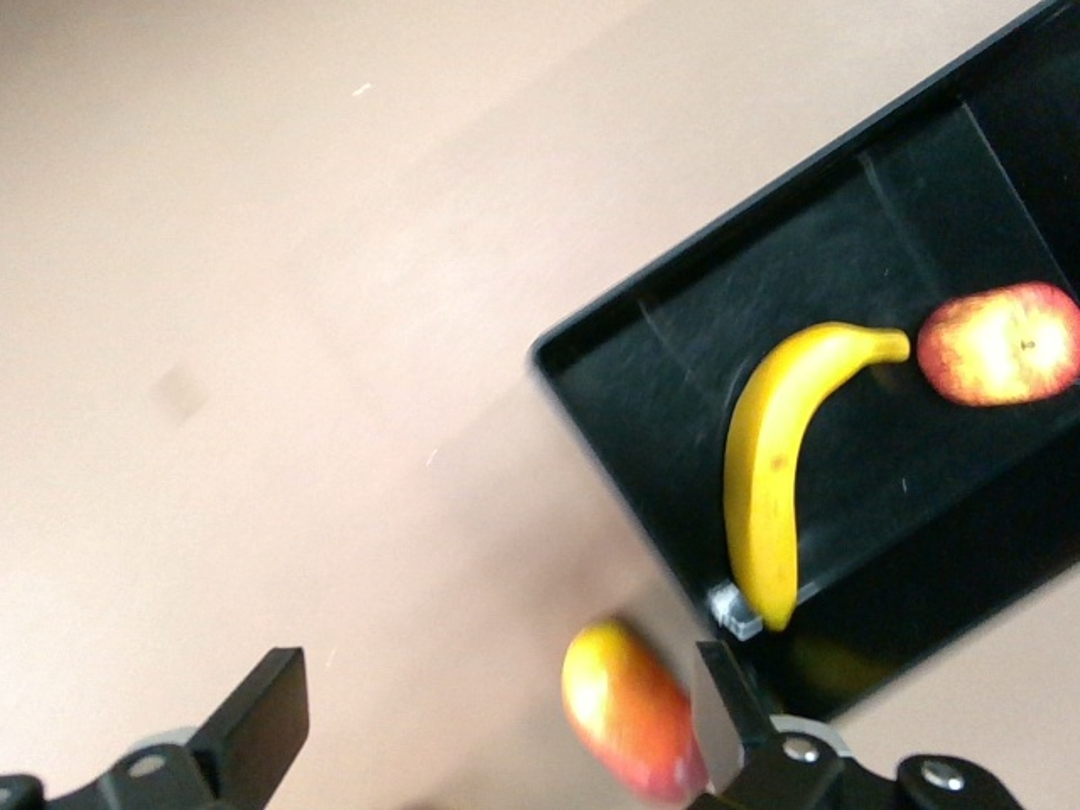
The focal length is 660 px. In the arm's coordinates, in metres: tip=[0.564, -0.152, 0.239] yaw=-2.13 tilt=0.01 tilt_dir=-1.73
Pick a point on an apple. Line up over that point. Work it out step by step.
Apple: at (996, 346)
Going straight down, the gripper lands at: (526, 478)
Gap right in the picture ~ 0.264 m
Gap up in the picture ~ 0.076 m
Picture right, in the arm's axes = (cos(yaw), sin(yaw)) = (cos(-2.13), sin(-2.13)) = (-0.531, -0.848)
Picture up, in the arm's axes = (-sin(yaw), cos(yaw)) = (0.848, -0.531)
Move = gap right * picture right + gap up * picture up = 0.264 * (-0.531, -0.848) + 0.076 * (0.848, -0.531) = (-0.076, -0.264) m
New position = tip + move = (0.564, -0.152) + (-0.076, -0.264) = (0.488, -0.416) m
Length of the move = sqrt((-0.076)**2 + (-0.264)**2) = 0.275 m
Lined up before the move (within 0.02 m)? 0.275 >= 0.02, so no
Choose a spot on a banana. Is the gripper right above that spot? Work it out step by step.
Banana: at (822, 355)
Going straight down, the gripper lands at: (526, 478)
Gap right in the picture ~ 0.177 m
Gap up in the picture ~ 0.074 m
Picture right, in the arm's axes = (cos(yaw), sin(yaw)) = (cos(-2.13), sin(-2.13)) = (-0.531, -0.848)
Picture up, in the arm's axes = (-sin(yaw), cos(yaw)) = (0.848, -0.531)
Move = gap right * picture right + gap up * picture up = 0.177 * (-0.531, -0.848) + 0.074 * (0.848, -0.531) = (-0.031, -0.189) m
New position = tip + move = (0.564, -0.152) + (-0.031, -0.189) = (0.533, -0.341) m
Length of the move = sqrt((-0.031)**2 + (-0.189)**2) = 0.192 m
Lined up (within 0.02 m)? 0.192 >= 0.02, so no
